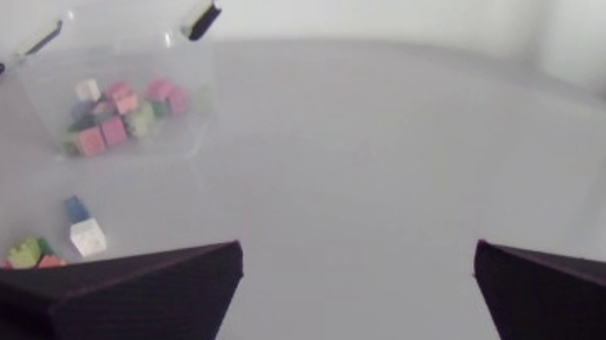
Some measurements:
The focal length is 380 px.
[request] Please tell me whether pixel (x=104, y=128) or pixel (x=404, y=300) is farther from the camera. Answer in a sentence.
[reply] Out of pixel (x=104, y=128) and pixel (x=404, y=300), the one further from the camera is pixel (x=104, y=128).
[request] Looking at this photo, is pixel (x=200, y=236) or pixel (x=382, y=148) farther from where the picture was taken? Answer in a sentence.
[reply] Of pixel (x=200, y=236) and pixel (x=382, y=148), the camera is farther from pixel (x=382, y=148).
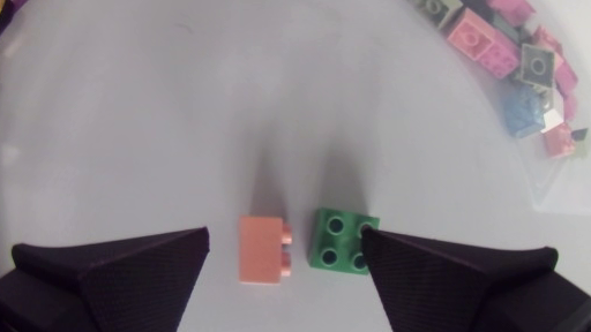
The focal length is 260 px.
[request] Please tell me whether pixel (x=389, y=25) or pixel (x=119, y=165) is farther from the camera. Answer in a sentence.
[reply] Out of pixel (x=389, y=25) and pixel (x=119, y=165), the one further from the camera is pixel (x=389, y=25).
